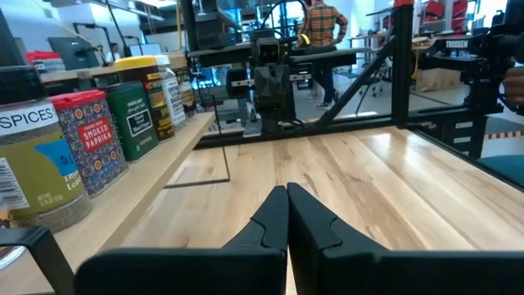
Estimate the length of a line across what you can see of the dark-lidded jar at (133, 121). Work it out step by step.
True size ≈ 8.3 cm
Edge pixels: (122, 83), (144, 155)
Size in pixels = √((144 − 122)² + (155 − 83)²) = 75 px
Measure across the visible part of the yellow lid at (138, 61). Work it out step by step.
True size ≈ 5.0 cm
Edge pixels: (113, 65), (156, 59)
Size in pixels = √((156 − 113)² + (65 − 59)²) = 43 px
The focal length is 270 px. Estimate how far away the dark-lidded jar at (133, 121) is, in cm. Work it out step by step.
Distance from the camera = focal length × true size ÷ size in pixels = 270 × 8.3 ÷ 75 = 29.9 cm
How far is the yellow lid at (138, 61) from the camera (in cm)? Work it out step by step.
Distance from the camera = focal length × true size ÷ size in pixels = 270 × 5.0 ÷ 43 = 31.4 cm
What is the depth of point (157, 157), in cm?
30.4
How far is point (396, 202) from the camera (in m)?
0.384
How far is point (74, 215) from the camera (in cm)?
18.9
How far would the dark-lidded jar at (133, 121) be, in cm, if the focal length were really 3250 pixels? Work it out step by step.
Distance from the camera = focal length × true size ÷ size in pixels = 3250 × 8.3 ÷ 75 = 359.7 cm
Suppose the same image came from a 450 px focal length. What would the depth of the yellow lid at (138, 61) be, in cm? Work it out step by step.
Distance from the camera = focal length × true size ÷ size in pixels = 450 × 5.0 ÷ 43 = 52.3 cm
